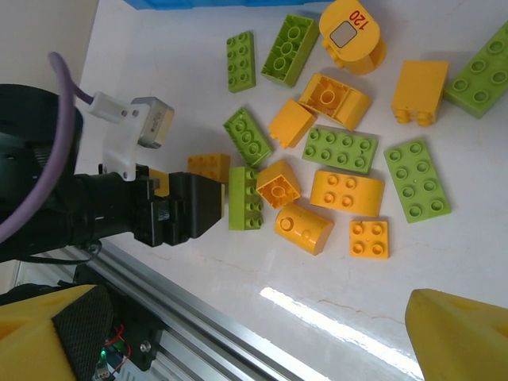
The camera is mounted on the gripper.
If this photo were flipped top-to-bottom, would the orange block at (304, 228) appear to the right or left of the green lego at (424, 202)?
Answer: left
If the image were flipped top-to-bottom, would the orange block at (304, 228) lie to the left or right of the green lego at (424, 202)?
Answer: left
